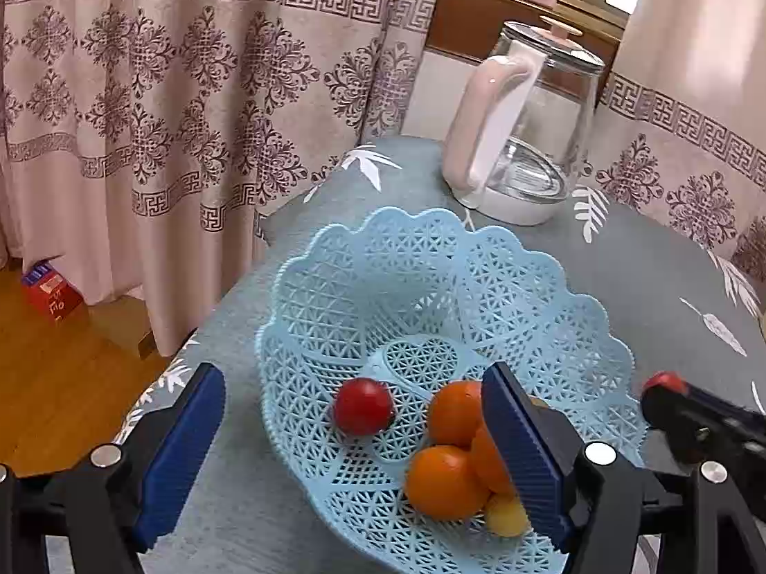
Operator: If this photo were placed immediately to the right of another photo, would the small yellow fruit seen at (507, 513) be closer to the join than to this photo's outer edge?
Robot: no
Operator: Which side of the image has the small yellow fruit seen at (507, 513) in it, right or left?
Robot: right
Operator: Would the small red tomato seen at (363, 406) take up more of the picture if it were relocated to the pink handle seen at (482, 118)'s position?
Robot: no
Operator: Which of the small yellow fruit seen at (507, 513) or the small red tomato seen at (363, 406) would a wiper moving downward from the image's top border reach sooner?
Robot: the small red tomato
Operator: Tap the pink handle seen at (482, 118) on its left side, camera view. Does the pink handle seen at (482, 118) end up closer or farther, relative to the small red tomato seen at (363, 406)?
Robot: farther
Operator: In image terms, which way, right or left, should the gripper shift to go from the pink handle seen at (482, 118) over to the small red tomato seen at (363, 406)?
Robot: left
